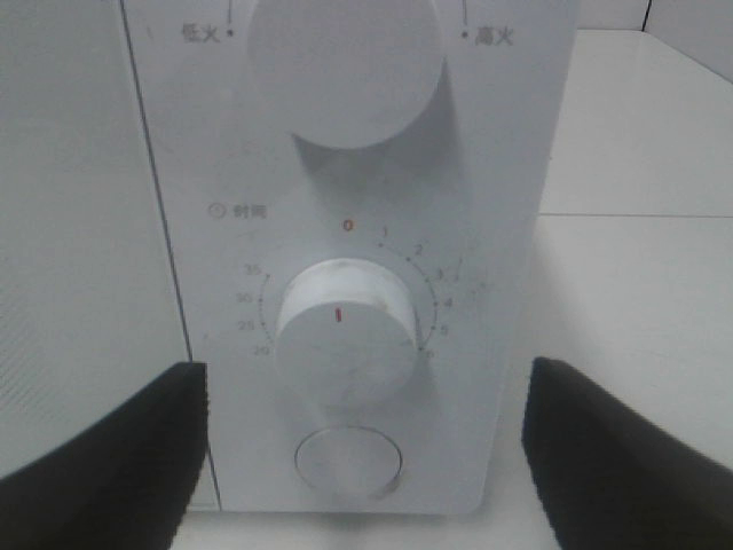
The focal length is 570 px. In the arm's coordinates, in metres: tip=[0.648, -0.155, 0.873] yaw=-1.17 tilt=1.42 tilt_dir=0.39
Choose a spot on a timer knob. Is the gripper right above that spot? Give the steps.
Timer knob: pixel (343, 344)
Going straight down, the gripper lands: below the picture
Error right in the picture ≈ -0.005 m
Error up in the picture ≈ 0.028 m
Picture right, in the arm's axes = (cos(yaw), sin(yaw)) = (cos(-1.17), sin(-1.17)) = (0.390, -0.921)
Picture up, in the arm's axes = (-sin(yaw), cos(yaw)) = (0.921, 0.390)
Move = error right × picture right + error up × picture up = -0.005 × (0.390, -0.921) + 0.028 × (0.921, 0.390) = (0.024, 0.016) m
Target = tip + move = (0.648, -0.155) + (0.024, 0.016) = (0.672, -0.139) m
Length of the move = √(0.024² + 0.016²) = 0.029 m
Lined up (within 0.02 m)? 0.029 ≥ 0.02, so no
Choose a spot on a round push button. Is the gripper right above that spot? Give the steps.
Round push button: pixel (349, 461)
Going straight down, the gripper lands: below the picture
Error right in the picture ≈ -0.002 m
Error up in the picture ≈ 0.046 m
Picture right, in the arm's axes = (cos(yaw), sin(yaw)) = (cos(-1.17), sin(-1.17)) = (0.390, -0.921)
Picture up, in the arm's axes = (-sin(yaw), cos(yaw)) = (0.921, 0.390)
Move = error right × picture right + error up × picture up = -0.002 × (0.390, -0.921) + 0.046 × (0.921, 0.390) = (0.042, 0.020) m
Target = tip + move = (0.648, -0.155) + (0.042, 0.020) = (0.690, -0.135) m
Length of the move = √(0.042² + 0.020²) = 0.047 m
Lined up (within 0.02 m)? 0.047 ≥ 0.02, so no
